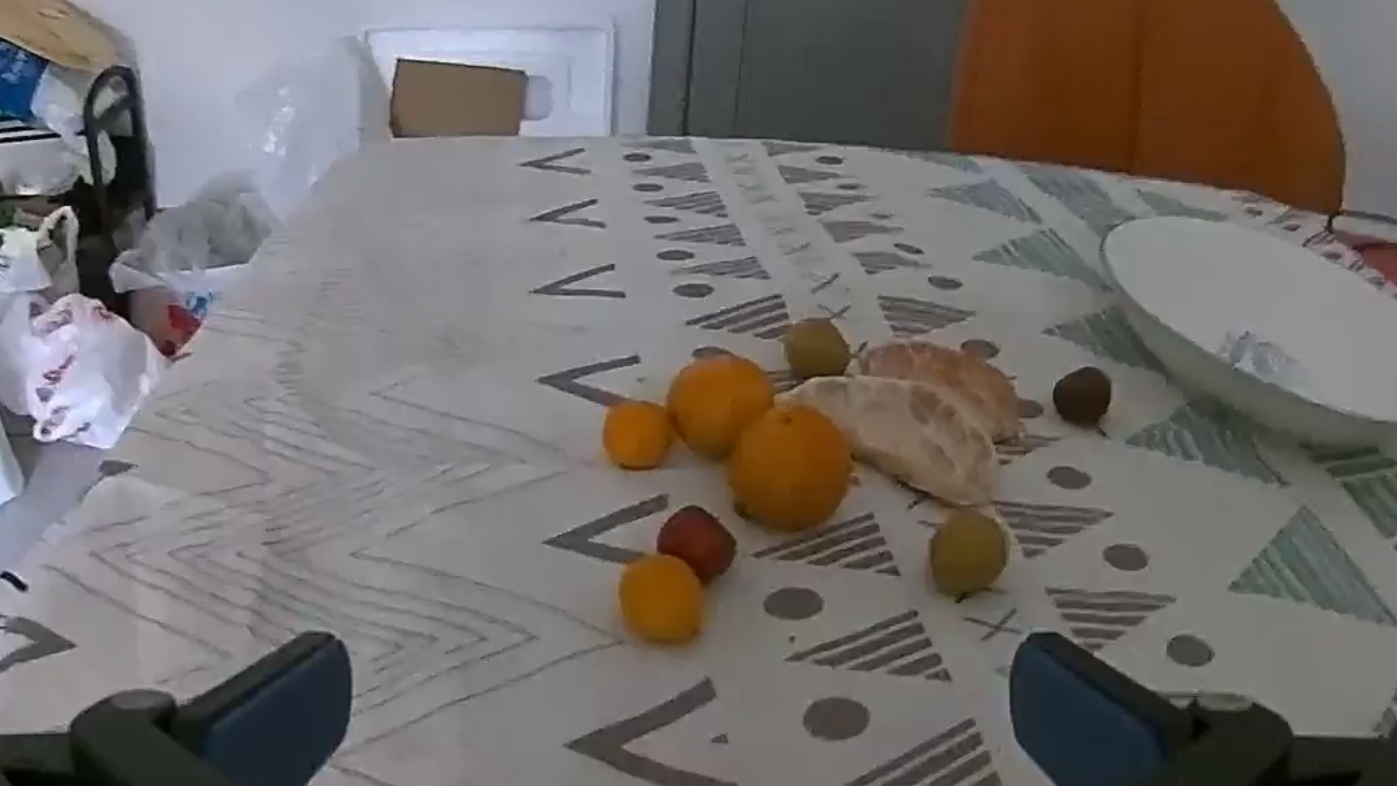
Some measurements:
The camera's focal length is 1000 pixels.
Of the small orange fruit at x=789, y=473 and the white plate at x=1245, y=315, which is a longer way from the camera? the white plate
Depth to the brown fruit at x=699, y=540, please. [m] 0.300m
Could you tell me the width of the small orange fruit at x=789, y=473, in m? 0.039m
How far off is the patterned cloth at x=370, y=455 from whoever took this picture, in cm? 34.2cm
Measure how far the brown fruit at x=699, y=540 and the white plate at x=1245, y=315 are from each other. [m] 0.365m
